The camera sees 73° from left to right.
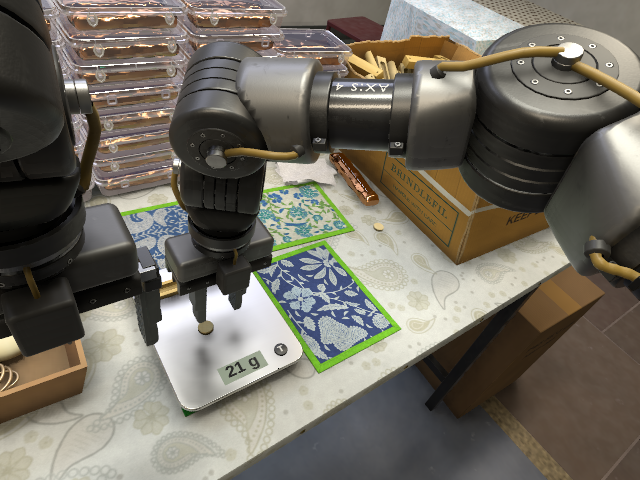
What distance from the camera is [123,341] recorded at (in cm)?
55.7

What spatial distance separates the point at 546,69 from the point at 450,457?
131.3 cm

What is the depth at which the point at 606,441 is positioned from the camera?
1444mm

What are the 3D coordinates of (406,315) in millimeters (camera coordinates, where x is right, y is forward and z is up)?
(137, 682, -120)

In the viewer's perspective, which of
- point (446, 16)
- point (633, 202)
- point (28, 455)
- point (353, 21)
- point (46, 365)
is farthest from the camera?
point (353, 21)

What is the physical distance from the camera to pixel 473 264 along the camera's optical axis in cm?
80.3

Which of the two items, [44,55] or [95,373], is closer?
[44,55]

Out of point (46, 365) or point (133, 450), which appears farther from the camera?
point (46, 365)

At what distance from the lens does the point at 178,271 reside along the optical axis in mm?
437

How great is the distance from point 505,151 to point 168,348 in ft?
1.475

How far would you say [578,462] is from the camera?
137.0 centimetres

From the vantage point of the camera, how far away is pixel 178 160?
0.397m

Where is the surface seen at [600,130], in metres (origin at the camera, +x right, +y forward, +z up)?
(0.157, 0.240, 0.061)

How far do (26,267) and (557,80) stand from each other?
31.1 cm

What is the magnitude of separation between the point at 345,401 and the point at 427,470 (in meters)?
0.885

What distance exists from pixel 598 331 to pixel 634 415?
0.366 metres

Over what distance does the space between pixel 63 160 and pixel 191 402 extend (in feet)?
1.264

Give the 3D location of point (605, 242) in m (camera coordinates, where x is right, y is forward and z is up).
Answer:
(0.156, 0.235, -0.001)

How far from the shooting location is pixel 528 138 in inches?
10.18

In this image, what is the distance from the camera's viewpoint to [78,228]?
0.754ft

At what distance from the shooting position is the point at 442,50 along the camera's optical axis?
1067mm

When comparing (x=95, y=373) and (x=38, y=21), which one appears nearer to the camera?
(x=38, y=21)

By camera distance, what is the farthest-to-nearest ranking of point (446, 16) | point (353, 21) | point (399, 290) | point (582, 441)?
1. point (353, 21)
2. point (446, 16)
3. point (582, 441)
4. point (399, 290)
